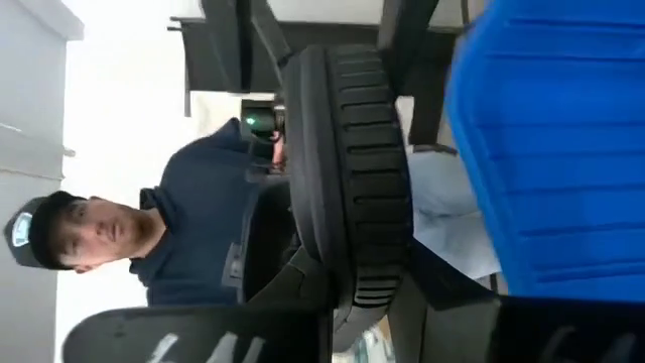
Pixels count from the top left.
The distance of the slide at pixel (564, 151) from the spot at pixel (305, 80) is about 29.7 cm.
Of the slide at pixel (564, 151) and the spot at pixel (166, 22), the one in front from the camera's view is the slide at pixel (564, 151).
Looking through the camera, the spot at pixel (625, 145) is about 29.8 cm away.
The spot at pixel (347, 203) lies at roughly 7.6 cm from the camera.
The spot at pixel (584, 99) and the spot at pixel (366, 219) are 32.6 cm apart.
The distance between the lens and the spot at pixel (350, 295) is 8.5 cm.
